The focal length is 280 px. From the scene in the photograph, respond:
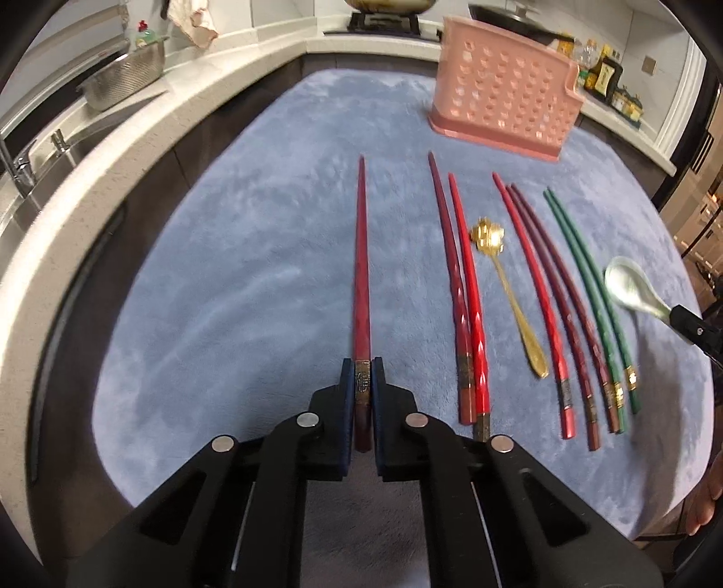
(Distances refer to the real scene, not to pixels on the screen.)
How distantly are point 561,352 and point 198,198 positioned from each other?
1.040 ft

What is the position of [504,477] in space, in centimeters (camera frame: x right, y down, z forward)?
(3.3, 4.2, 4.7)

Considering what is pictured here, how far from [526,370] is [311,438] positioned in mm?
139

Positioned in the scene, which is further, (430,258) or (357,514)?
(430,258)

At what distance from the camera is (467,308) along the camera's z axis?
16.6 centimetres

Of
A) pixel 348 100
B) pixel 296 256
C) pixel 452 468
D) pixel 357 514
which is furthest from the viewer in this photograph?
pixel 348 100

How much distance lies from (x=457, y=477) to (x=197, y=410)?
0.470 feet

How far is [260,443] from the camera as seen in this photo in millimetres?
67

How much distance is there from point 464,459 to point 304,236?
17.0 cm

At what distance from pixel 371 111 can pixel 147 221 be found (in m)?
0.30

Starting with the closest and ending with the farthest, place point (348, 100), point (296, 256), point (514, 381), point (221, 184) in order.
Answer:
point (514, 381) → point (296, 256) → point (221, 184) → point (348, 100)

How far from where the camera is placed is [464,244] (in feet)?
0.61

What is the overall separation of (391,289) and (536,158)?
0.928 ft

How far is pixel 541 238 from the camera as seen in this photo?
20.0 cm

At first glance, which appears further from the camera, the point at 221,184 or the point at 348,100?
the point at 348,100

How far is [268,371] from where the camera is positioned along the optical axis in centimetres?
14.4

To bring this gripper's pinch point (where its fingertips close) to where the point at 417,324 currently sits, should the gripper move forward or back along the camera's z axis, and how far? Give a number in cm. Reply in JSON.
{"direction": "forward", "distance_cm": 2.9}

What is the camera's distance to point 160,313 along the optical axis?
15.8 centimetres

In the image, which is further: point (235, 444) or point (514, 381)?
point (514, 381)

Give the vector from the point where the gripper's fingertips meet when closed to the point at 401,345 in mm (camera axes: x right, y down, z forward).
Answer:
(22, -6, 22)

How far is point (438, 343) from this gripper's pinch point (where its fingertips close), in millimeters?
50

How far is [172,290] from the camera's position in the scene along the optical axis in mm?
167

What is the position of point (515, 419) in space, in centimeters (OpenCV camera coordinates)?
(8.8, 7.2, 13.1)

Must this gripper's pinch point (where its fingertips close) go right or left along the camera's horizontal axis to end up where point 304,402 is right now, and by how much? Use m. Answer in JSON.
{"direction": "left", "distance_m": 0.030}

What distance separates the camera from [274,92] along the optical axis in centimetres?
43.8

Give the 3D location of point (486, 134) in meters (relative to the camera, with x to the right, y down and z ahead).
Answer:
(0.145, -0.185, 0.262)

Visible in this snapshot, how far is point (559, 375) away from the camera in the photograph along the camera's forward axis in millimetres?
139
